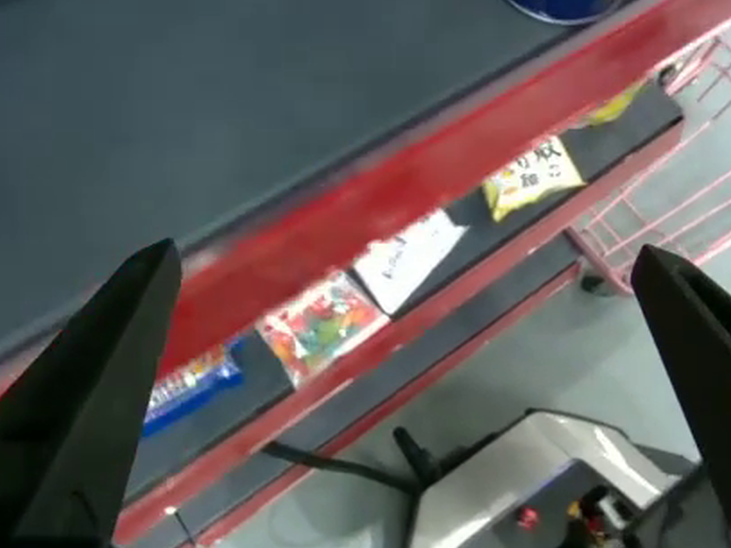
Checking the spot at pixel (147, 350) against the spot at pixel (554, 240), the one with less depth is the spot at pixel (147, 350).
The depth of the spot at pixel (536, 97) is 0.265 metres.
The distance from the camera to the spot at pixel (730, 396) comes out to 0.095 metres.
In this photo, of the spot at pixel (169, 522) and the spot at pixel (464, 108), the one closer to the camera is the spot at pixel (464, 108).
